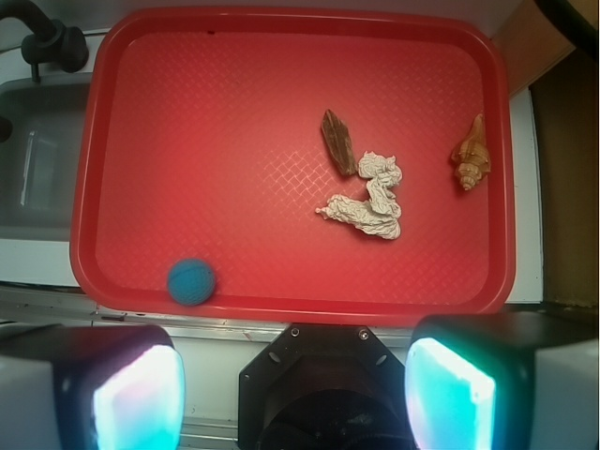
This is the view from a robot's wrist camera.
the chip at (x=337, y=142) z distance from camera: 11.3 inches
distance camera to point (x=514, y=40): 10.7 inches
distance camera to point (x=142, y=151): 12.1 inches
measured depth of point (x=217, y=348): 11.4 inches
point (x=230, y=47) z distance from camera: 12.4 inches
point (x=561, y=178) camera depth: 10.6 inches
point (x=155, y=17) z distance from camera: 12.1 inches
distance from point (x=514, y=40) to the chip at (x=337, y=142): 8.0 inches
